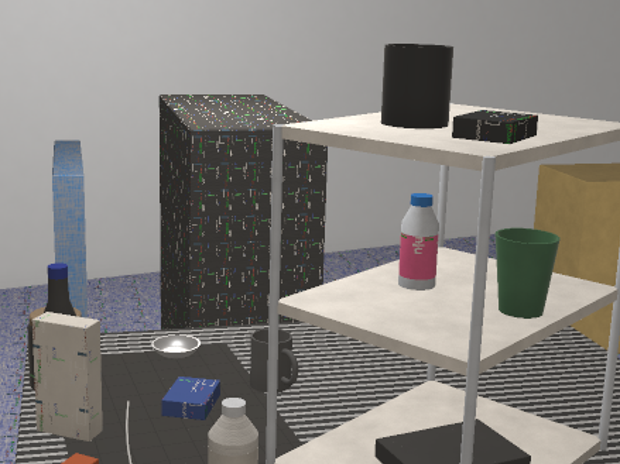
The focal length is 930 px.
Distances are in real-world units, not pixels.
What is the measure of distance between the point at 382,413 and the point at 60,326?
1.645 feet

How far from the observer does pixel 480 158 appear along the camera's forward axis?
979mm

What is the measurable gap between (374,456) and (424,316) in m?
0.24

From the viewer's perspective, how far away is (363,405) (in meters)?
1.50

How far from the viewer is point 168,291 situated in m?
2.88

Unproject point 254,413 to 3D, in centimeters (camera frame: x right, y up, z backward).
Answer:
(-8.6, -28.4, -145.2)

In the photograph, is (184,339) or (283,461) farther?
(184,339)

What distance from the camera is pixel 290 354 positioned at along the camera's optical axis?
1.50 meters

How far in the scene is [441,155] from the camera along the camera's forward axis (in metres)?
1.01

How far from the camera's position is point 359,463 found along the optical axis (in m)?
1.28

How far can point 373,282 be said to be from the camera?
130.7cm

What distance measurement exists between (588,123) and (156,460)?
2.472ft

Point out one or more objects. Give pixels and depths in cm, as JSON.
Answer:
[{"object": "box", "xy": [495, 126], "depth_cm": 106.6}, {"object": "bowl", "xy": [175, 346], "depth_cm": 169.9}, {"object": "bottle", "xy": [232, 461], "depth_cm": 114.9}]

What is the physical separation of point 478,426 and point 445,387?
0.660 feet

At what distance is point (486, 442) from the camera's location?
1292 millimetres

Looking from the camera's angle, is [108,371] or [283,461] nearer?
[283,461]

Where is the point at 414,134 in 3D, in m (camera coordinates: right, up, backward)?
(0.125, 0.117, -1.114)
